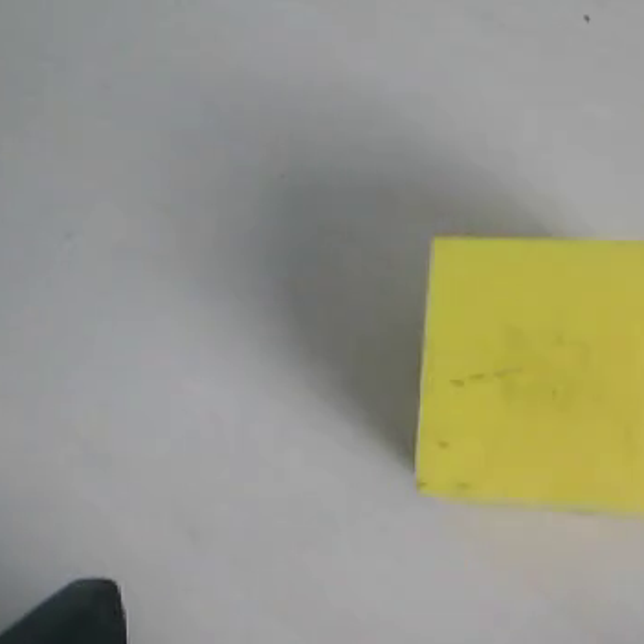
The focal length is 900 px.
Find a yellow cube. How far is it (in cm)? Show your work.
Pixel: (558, 367)
Edges: (554, 506), (561, 242)
Size in pixels = √((561 − 554)² + (506 − 242)²) = 264 px
Real size ≈ 6.0 cm
Distance from the camera = focal length × real size / size in pixels = 900 × 6.0 / 264 = 20.5 cm
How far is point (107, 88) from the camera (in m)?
0.302
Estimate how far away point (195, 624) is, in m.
0.270
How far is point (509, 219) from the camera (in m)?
0.271
